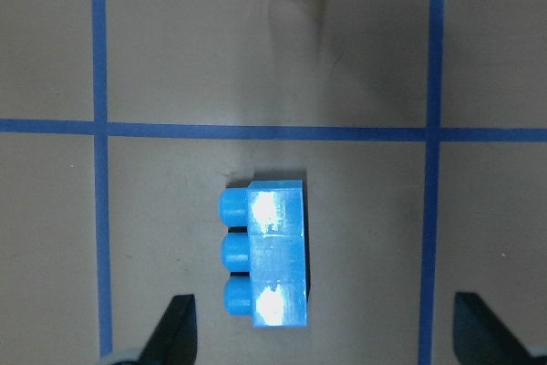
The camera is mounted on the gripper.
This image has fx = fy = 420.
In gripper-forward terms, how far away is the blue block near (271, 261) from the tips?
11.5 centimetres
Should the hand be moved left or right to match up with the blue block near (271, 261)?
left
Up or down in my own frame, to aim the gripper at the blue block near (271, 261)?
down
